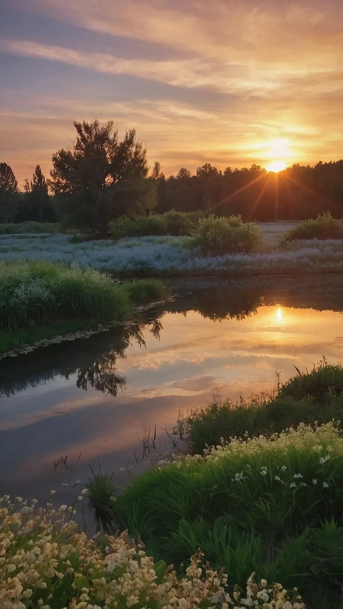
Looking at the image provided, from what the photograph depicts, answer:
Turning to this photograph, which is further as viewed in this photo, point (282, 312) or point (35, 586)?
point (282, 312)

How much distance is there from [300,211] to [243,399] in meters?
56.6

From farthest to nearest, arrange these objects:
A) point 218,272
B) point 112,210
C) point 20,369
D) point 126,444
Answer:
point 112,210 → point 218,272 → point 20,369 → point 126,444

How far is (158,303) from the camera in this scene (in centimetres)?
1667

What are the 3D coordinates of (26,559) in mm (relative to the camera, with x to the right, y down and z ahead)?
(-723, 1276, 2480)

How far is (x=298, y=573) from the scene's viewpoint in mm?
3076

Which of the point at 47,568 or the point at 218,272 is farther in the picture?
the point at 218,272

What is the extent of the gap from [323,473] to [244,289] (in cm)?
1574

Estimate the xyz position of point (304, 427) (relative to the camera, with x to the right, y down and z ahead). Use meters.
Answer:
(1.31, 1.22, 4.91)

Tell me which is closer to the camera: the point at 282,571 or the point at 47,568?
the point at 47,568

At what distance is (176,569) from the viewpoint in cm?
347

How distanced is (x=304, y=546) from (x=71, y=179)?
128 ft

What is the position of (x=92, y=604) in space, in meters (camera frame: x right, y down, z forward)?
(-0.39, 1.47, 2.44)

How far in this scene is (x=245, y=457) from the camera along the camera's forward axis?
4250mm

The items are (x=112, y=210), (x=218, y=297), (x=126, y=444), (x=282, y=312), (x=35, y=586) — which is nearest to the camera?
(x=35, y=586)

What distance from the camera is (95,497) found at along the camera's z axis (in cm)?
465

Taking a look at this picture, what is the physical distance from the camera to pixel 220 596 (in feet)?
7.74

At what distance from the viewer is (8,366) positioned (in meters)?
9.34

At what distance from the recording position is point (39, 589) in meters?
2.40

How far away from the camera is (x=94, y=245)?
3303 cm

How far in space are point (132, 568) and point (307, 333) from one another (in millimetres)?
9774

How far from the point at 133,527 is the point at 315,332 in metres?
8.42

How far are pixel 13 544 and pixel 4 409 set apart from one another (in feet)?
15.3
